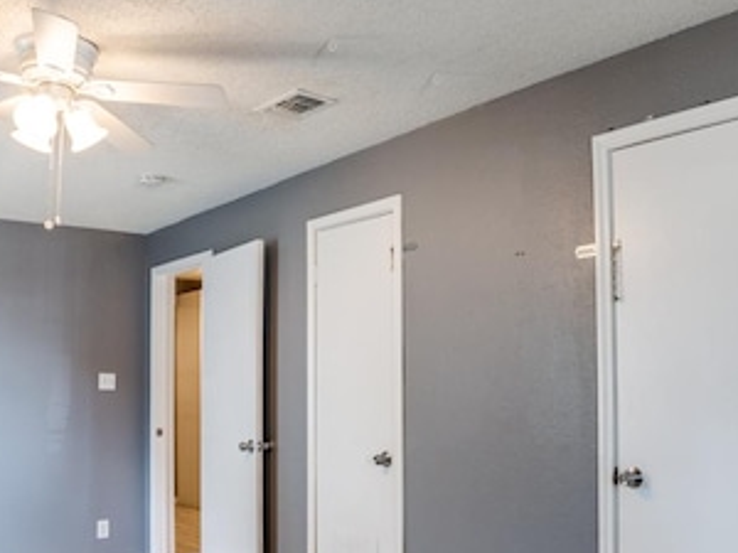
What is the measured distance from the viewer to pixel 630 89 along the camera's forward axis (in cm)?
258

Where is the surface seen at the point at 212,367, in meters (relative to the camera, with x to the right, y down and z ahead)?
(-0.97, 0.60, 4.67)

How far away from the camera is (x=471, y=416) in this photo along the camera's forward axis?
299cm

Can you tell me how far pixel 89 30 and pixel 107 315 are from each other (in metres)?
3.39

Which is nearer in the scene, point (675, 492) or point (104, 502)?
point (675, 492)

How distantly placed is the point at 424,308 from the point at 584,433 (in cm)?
100

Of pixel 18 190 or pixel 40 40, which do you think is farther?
pixel 18 190

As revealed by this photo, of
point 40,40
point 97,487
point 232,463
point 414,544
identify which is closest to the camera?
point 40,40

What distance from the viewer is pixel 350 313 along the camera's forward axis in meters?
3.67

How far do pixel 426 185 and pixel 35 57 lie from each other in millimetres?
1616

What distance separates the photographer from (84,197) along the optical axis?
4.71 metres

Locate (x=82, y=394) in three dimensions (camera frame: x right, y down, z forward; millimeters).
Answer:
(-2044, 882, 5391)

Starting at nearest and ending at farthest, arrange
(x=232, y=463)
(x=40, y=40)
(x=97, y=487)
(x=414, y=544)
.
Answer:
(x=40, y=40) < (x=414, y=544) < (x=232, y=463) < (x=97, y=487)

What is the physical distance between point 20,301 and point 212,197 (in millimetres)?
1659

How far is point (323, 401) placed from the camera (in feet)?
12.3

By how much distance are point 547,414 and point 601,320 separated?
17.0 inches

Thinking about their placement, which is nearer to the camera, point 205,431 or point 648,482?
point 648,482

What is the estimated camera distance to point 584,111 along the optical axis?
2.71 metres

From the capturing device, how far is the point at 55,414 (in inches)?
207

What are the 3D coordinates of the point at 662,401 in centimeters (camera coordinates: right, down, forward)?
(99, 43, 233)

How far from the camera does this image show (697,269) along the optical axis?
2.30m

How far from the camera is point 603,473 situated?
96.1 inches

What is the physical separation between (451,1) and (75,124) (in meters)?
1.28
